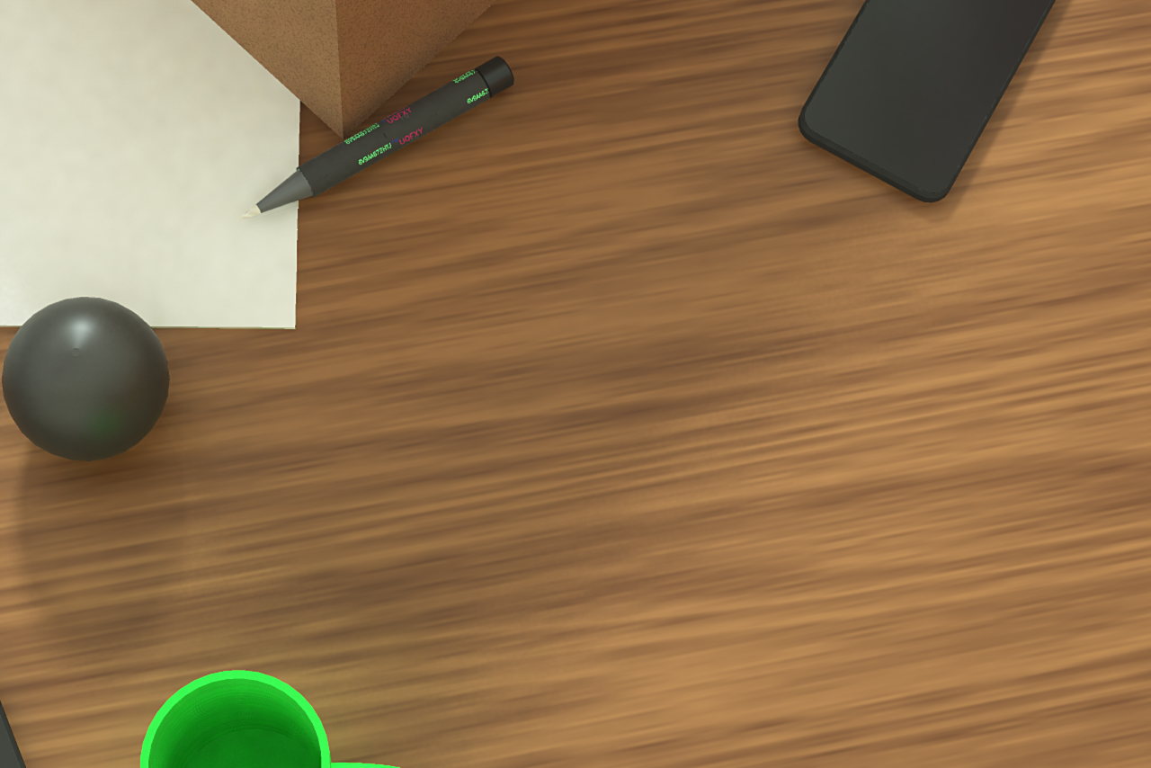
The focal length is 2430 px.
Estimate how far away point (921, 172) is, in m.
1.070
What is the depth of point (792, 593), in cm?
101.4
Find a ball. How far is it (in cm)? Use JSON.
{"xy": [85, 379], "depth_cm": 95.5}
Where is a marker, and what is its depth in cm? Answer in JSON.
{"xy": [389, 135], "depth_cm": 104.9}
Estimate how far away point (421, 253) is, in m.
1.051
